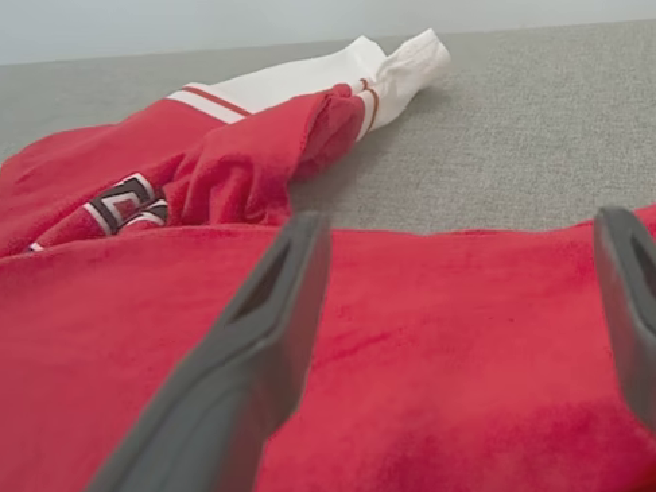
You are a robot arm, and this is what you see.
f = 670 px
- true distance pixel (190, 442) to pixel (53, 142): 272 mm
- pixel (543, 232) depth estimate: 219 mm
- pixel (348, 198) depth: 270 mm
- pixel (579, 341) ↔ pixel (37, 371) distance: 150 mm
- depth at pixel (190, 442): 74 mm
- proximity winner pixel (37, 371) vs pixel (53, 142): Pixel (37, 371)
